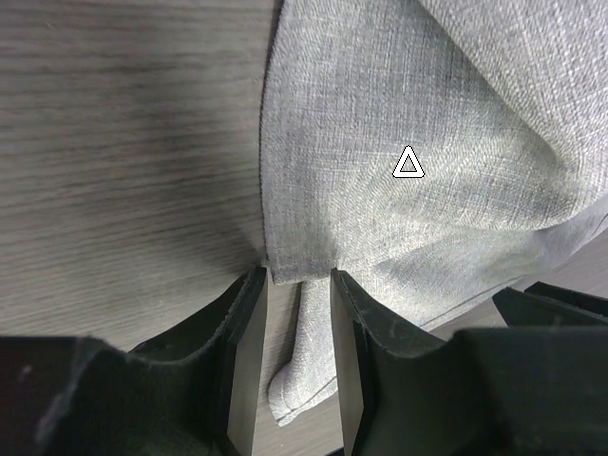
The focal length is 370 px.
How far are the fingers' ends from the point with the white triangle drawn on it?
62 mm.
